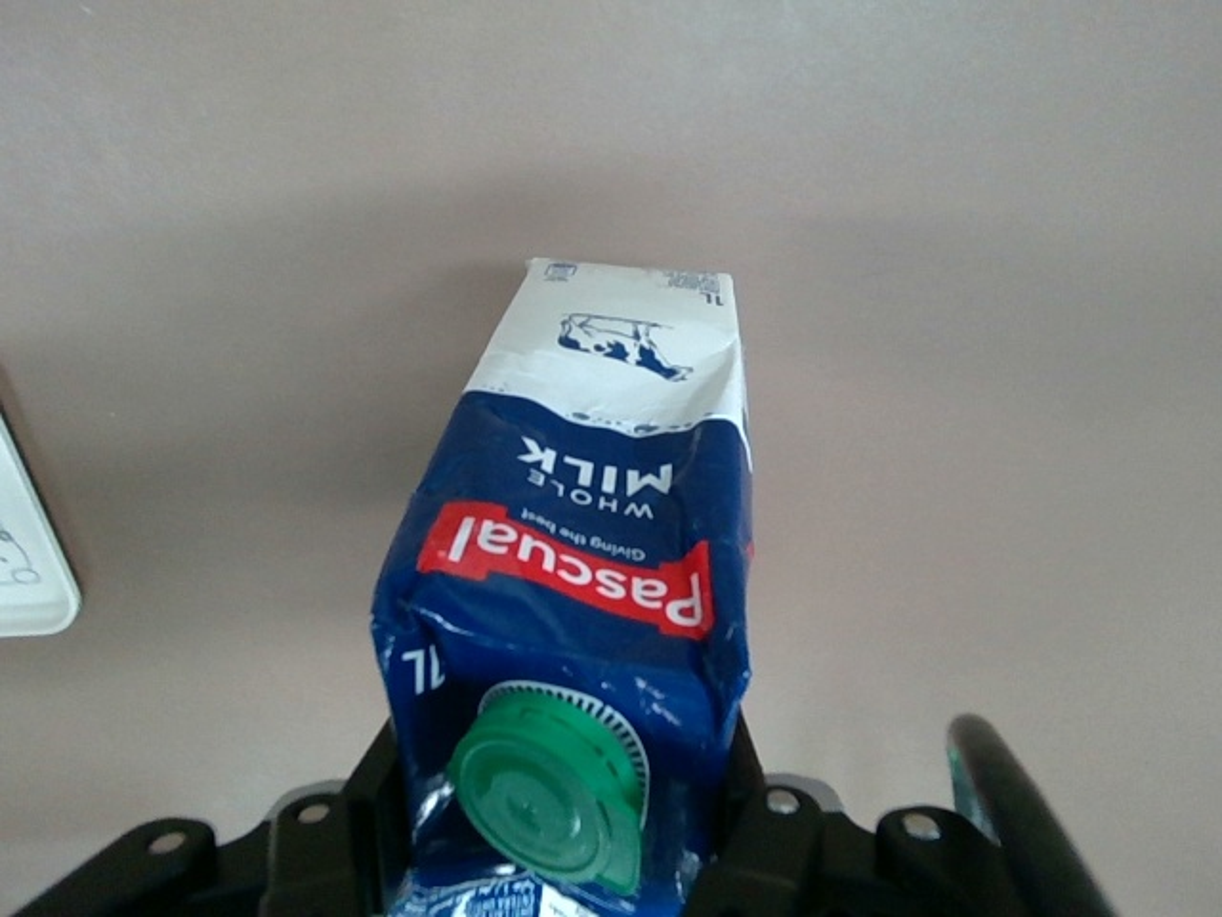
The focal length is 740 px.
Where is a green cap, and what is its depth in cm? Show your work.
Pixel: (545, 778)
Edges: (466, 735), (641, 841)
Size in pixels = sqrt((641 - 466)**2 + (841 - 735)**2) = 205 px
Actual size ~ 3.1 cm
Distance = focal length * actual size / size in pixels = 740 * 3.1 / 205 = 11.2 cm
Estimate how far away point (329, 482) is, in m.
0.48
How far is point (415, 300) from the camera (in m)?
0.42
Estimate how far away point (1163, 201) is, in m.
0.39
